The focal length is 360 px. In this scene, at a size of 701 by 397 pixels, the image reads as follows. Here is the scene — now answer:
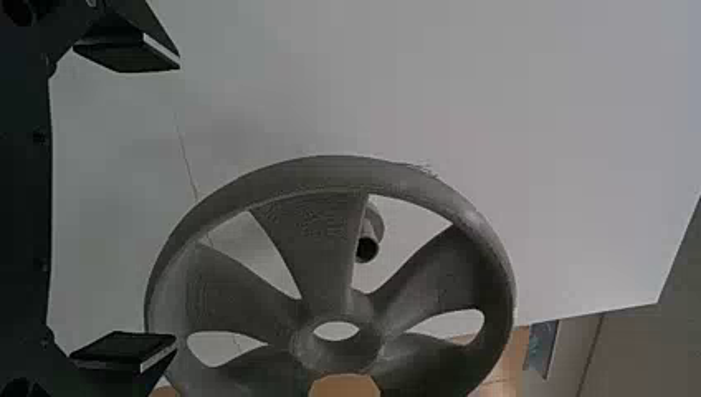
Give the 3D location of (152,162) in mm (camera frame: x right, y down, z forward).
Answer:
(-238, -46, 429)

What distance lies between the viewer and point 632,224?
587 millimetres

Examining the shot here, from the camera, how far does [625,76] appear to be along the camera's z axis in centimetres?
47.6

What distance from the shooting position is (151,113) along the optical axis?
0.407 m

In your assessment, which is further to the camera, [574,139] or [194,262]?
[574,139]

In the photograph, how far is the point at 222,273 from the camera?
27.8 cm

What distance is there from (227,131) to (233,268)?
20.6 centimetres

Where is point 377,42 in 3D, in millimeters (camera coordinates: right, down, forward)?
(33, -183, 411)

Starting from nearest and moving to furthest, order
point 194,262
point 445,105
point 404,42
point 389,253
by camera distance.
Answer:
point 194,262
point 404,42
point 445,105
point 389,253

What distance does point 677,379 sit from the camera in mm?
1798

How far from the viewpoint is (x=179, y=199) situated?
1.486ft

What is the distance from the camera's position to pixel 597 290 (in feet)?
2.108

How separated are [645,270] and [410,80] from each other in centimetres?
57.2

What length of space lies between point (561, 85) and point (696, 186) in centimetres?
33.0

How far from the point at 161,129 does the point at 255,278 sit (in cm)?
24.2

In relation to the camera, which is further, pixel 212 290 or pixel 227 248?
pixel 227 248

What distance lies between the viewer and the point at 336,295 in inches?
10.27

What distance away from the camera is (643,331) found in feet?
6.350

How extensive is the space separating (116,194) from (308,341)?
32.2 centimetres

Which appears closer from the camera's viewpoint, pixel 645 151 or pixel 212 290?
pixel 212 290

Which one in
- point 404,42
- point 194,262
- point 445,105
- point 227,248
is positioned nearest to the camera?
point 194,262

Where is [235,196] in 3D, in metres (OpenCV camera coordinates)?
(-0.068, -0.003, 0.214)

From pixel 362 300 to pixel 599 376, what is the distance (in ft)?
8.886
